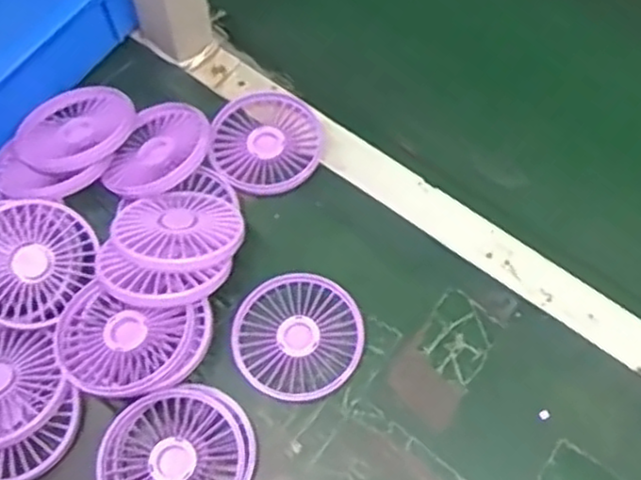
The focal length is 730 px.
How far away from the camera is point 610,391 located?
0.482 meters

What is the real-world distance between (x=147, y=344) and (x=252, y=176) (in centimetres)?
15.2

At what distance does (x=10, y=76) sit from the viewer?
52.3cm

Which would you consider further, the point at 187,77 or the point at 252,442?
the point at 187,77

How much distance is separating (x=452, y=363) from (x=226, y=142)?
238 millimetres

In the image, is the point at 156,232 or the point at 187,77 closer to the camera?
the point at 156,232

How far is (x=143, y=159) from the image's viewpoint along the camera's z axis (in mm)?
558

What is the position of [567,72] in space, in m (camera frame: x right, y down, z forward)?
(0.264, -0.179, 0.772)

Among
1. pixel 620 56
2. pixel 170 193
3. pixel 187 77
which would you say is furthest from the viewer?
pixel 620 56

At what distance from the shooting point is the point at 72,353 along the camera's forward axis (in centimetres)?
48.6

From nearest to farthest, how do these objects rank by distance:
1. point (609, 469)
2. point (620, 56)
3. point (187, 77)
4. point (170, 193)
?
point (609, 469) < point (170, 193) < point (187, 77) < point (620, 56)

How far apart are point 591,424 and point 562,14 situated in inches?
17.73

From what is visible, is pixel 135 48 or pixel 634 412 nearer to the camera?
pixel 634 412

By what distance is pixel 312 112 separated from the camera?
0.583 metres

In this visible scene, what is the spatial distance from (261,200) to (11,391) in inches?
8.33

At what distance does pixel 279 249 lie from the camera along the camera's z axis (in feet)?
1.772

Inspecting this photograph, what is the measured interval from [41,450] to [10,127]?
0.234 metres

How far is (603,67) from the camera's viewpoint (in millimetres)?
767

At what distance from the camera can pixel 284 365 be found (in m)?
0.500

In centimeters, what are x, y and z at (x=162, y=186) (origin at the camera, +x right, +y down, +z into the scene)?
(-11.2, -3.8, 52.6)

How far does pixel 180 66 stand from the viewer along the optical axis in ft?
1.974

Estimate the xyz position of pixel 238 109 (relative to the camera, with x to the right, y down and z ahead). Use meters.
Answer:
(-0.065, -0.103, 0.581)

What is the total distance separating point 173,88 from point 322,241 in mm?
185
